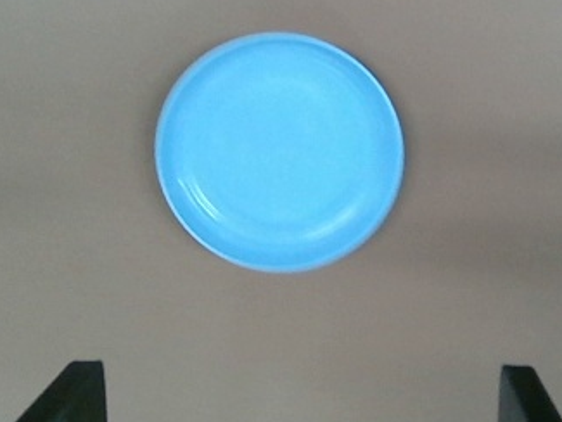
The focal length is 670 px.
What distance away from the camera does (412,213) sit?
58.0cm

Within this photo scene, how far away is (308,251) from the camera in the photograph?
578 millimetres

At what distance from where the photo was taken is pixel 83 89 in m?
0.561

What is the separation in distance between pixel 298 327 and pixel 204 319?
84 mm

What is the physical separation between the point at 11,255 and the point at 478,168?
411 millimetres

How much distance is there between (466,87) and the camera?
54.2 centimetres

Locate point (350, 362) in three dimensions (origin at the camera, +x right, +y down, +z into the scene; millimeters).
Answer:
(65, 138, 631)

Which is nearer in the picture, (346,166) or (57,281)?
(346,166)

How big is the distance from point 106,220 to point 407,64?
28.9 centimetres

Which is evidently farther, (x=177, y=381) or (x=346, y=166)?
(x=177, y=381)

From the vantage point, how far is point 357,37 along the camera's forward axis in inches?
21.00

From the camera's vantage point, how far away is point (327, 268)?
0.602 m

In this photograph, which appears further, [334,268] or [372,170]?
[334,268]

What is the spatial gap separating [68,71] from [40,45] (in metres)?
0.029

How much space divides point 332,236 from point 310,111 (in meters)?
0.108

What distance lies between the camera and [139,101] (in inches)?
22.10

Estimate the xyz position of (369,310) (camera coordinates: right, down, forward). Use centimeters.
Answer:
(8.0, 8.9, 61.3)

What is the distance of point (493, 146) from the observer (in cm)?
55.7

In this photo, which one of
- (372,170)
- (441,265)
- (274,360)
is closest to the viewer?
(372,170)

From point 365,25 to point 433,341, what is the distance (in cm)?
29.4

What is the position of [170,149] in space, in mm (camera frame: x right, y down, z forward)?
(-89, -51, 557)

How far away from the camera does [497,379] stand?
2.064ft

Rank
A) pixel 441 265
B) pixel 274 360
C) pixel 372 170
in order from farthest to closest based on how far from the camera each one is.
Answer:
1. pixel 274 360
2. pixel 441 265
3. pixel 372 170
